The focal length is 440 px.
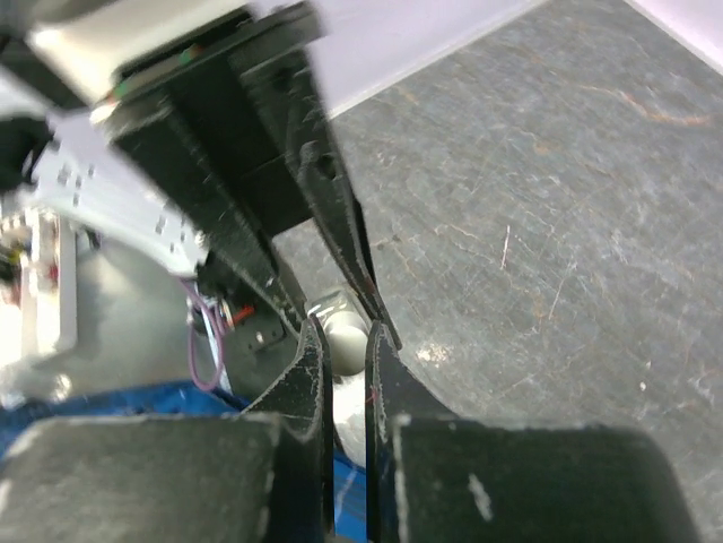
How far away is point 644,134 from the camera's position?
621 millimetres

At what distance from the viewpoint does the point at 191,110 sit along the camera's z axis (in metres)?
0.14

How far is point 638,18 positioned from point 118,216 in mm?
821

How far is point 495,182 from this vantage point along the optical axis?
2.147ft

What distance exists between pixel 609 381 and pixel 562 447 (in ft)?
1.84

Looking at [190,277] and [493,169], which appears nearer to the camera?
[190,277]

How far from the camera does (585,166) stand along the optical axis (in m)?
0.62

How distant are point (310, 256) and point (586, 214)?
401 millimetres

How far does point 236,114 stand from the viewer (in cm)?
15.3

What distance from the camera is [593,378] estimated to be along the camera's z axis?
51.7 cm

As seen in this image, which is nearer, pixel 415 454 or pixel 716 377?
pixel 415 454

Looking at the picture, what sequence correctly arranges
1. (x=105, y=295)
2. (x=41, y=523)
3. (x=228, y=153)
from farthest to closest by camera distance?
1. (x=105, y=295)
2. (x=228, y=153)
3. (x=41, y=523)

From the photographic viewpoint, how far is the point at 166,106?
0.13m

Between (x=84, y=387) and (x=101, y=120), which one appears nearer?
(x=101, y=120)

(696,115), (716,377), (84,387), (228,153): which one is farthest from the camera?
(84,387)

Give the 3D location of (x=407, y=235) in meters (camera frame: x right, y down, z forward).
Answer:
(0.071, -0.054, 0.658)

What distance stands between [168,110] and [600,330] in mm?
548

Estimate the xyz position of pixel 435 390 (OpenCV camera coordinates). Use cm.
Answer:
(9.6, 15.0, 55.9)

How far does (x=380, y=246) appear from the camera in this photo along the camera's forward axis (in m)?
0.66

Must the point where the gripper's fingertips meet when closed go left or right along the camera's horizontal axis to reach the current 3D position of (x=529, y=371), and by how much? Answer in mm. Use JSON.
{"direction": "right", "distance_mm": 210}

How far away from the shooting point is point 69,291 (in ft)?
2.53

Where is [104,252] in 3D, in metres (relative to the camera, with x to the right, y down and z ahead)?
(-0.473, -0.036, 0.814)

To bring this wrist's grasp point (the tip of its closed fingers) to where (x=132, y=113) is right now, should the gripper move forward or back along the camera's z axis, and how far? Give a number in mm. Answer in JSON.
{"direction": "back", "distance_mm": 20}

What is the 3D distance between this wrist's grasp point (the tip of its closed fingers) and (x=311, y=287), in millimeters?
523

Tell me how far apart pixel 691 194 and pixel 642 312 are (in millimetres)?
181

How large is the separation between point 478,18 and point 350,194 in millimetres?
796

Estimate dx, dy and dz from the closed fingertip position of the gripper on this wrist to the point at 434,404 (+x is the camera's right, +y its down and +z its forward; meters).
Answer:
(0.016, 0.004, -0.067)
